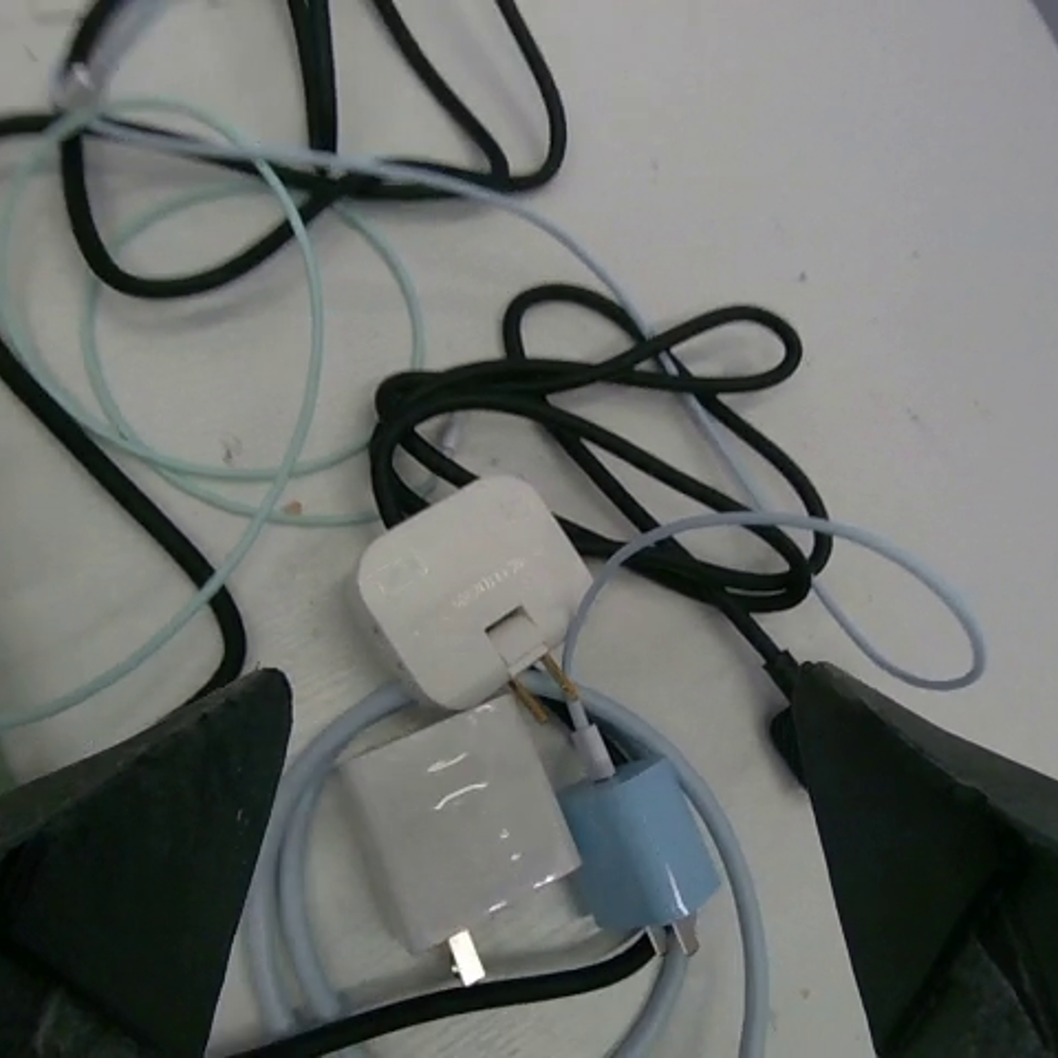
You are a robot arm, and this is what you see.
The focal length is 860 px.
Operator: Between the white charger plug at (468, 594) and the blue plug at (649, 871), which would min() with key set to pixel x return, the blue plug at (649, 871) or the white charger plug at (468, 594)?
Robot: The white charger plug
Operator: If you convert top-origin pixel y to y-up coordinates using y' = height - y, which has the larger y', the white charger plug at (468, 594) or the blue plug at (649, 871)?
Robot: The white charger plug
Operator: Which side of the blue plug at (649, 871), left or right from the camera's view, can a gripper come in from sideways with no risk of bumping the white charger plug at (468, 594)?
Robot: Right
